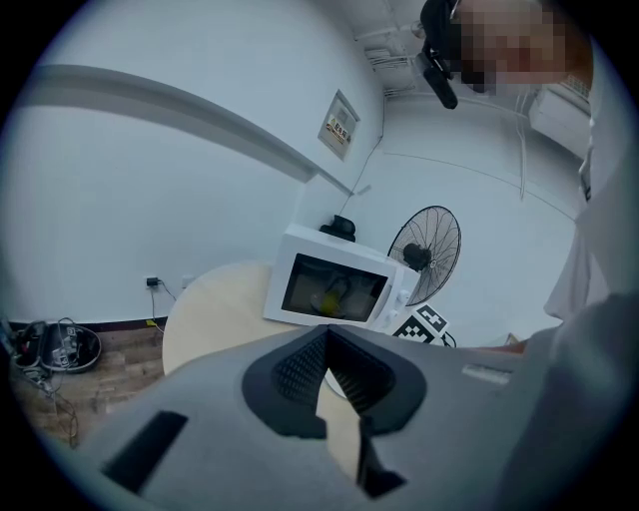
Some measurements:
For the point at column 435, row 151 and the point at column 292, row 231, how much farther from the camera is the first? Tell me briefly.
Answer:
Around 85.0 cm, I think.
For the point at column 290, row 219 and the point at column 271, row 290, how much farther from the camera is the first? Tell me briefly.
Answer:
Around 100.7 cm, I think.
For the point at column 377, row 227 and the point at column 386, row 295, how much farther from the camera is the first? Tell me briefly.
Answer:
Around 121.1 cm, I think.
